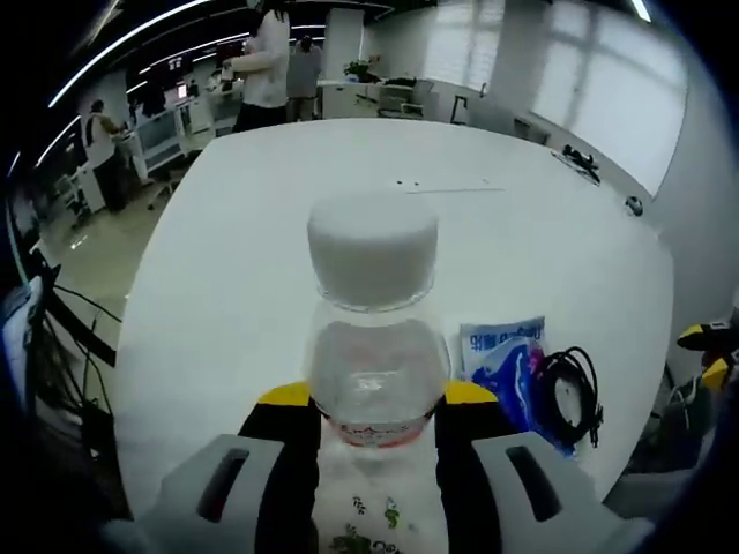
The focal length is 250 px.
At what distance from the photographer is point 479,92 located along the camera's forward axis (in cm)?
245.5

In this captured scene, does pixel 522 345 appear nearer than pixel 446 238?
Yes

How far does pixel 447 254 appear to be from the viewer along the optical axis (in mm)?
315

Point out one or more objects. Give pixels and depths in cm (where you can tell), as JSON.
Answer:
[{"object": "clear water bottle", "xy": [372, 335]}, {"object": "blue printed packet", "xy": [505, 360], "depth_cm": 17.7}, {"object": "coiled black cable", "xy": [572, 392]}]

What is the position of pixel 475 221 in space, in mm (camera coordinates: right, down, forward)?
(164, -91, 380)

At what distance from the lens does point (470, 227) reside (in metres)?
0.36

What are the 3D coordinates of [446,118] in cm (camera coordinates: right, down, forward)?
(93.0, -212.3, 271.6)

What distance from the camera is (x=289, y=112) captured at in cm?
217.0

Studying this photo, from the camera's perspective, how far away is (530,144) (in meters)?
1.04

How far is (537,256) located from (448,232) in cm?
16.1

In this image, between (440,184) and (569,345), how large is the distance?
1.226 ft

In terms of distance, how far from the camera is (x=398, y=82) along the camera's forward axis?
2.76 m

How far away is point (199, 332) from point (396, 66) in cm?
569.9

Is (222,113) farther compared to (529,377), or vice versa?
(222,113)

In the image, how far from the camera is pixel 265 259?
281mm

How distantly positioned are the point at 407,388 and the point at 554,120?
10.001 ft

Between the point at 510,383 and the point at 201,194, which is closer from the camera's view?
the point at 510,383

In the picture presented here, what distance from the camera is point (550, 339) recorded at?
0.776 ft
